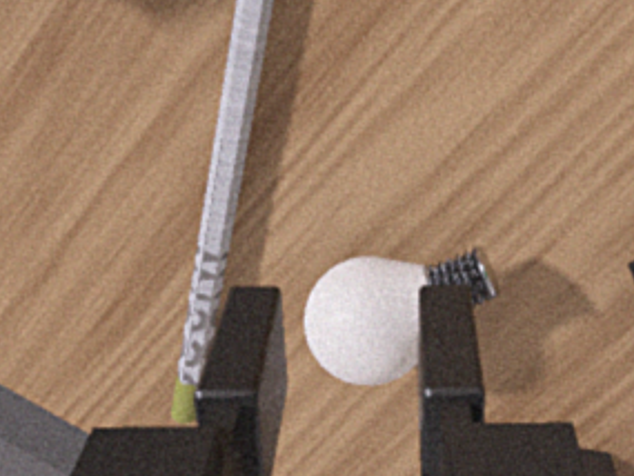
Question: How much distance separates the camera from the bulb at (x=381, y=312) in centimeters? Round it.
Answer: 20 centimeters

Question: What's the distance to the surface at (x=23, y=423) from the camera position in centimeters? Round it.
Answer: 26 centimeters

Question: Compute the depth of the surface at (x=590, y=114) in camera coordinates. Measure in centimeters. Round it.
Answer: 20 centimeters

